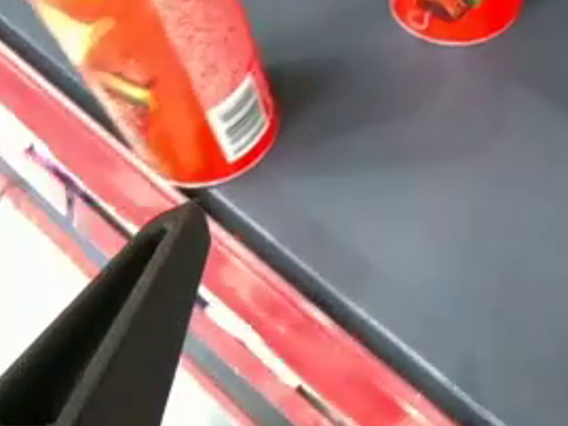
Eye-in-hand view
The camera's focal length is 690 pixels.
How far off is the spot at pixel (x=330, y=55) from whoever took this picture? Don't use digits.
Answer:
thirty-three centimetres
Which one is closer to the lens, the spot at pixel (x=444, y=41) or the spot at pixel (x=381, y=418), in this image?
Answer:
the spot at pixel (x=381, y=418)
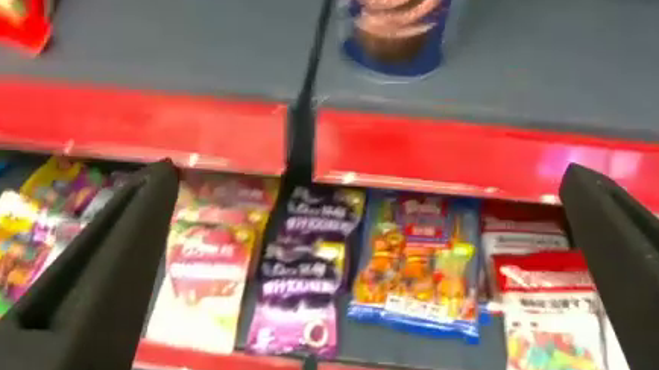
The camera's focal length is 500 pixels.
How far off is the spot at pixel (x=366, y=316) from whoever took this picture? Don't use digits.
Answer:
fifty-nine centimetres
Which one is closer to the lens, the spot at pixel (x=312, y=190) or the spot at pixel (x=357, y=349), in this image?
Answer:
the spot at pixel (x=357, y=349)
